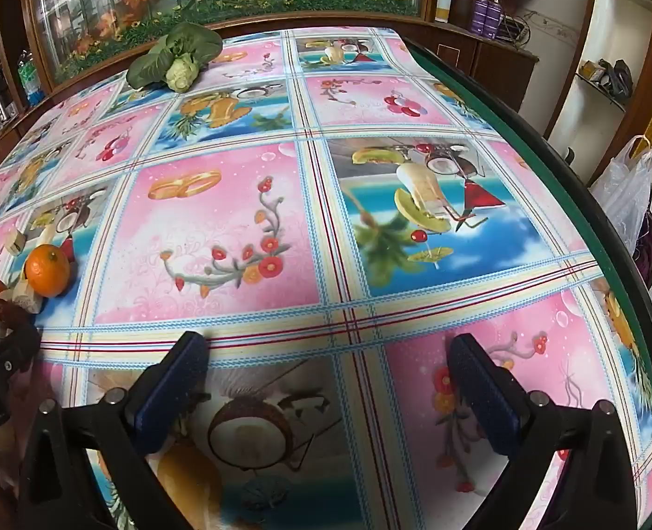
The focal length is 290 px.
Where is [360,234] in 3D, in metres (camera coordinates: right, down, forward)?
(0.018, -0.015, 0.145)

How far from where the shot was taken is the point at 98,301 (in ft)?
0.392

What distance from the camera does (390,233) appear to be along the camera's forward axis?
14.6 centimetres

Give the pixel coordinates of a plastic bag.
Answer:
[628, 191]

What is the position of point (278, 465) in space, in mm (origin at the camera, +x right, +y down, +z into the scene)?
(-17, 74, 86)

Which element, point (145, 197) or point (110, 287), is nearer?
point (110, 287)

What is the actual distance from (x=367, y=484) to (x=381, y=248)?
107 millimetres

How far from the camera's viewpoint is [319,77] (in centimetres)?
27.6

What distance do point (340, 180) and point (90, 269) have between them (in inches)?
6.54

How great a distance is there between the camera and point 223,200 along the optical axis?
159 mm

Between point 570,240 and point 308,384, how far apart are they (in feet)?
0.634

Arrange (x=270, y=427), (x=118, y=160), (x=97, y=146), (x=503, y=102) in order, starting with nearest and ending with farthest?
(x=270, y=427) < (x=118, y=160) < (x=97, y=146) < (x=503, y=102)

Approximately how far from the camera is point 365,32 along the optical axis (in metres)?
0.350

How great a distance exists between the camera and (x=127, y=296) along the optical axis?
0.122 metres

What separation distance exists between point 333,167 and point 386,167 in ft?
0.116

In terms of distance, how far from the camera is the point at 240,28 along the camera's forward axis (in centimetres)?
77.8

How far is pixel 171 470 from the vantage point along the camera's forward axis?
0.261ft

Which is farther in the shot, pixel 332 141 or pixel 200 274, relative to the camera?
pixel 332 141
